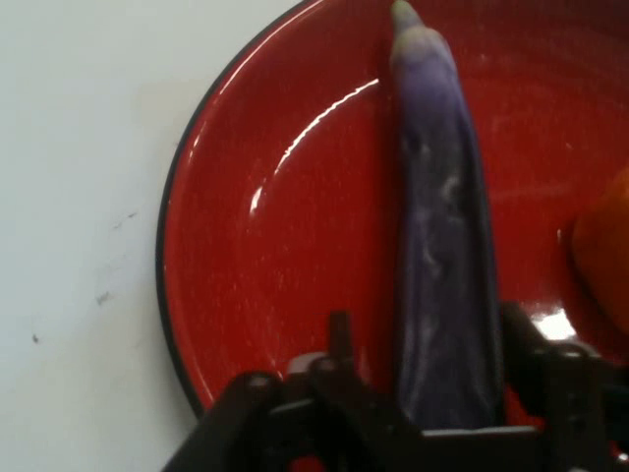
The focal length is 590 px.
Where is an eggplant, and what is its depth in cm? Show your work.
Pixel: (450, 351)
Endpoints: (403, 215), (488, 213)
Span in the image = √((488 - 403)² + (215 - 213)²) = 85 px
Physical span ≈ 3.0 cm
Depth = focal length · physical span / span in the image = 590 · 3.0 / 85 = 20.8 cm
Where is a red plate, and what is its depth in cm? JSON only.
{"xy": [278, 236], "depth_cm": 24.1}
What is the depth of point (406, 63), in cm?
24.6
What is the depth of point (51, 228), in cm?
25.5
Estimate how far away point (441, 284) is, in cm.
20.3
